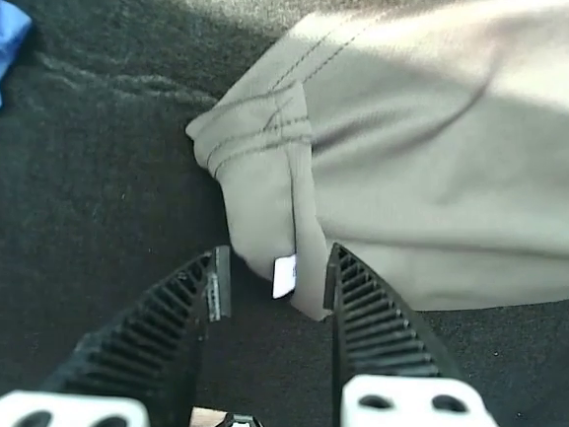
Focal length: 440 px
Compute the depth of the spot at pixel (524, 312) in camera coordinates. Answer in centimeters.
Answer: 27.4
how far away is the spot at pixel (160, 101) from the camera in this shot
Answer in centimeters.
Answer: 18.8
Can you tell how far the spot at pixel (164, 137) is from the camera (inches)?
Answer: 7.7
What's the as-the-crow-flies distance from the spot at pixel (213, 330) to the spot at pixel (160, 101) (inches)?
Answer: 5.3
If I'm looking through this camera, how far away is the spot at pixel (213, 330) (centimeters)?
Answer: 25.5
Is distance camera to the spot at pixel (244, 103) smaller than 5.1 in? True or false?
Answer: false
